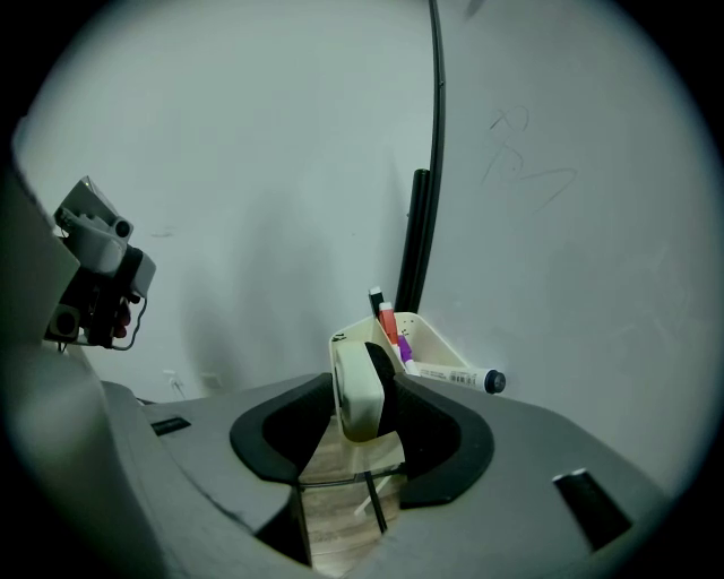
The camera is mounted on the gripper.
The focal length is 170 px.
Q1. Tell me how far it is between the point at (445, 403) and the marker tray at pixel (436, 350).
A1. 97mm

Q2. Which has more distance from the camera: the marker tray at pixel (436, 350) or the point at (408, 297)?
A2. the point at (408, 297)

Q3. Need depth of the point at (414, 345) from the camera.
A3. 190mm

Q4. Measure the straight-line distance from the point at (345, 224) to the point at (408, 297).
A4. 466mm

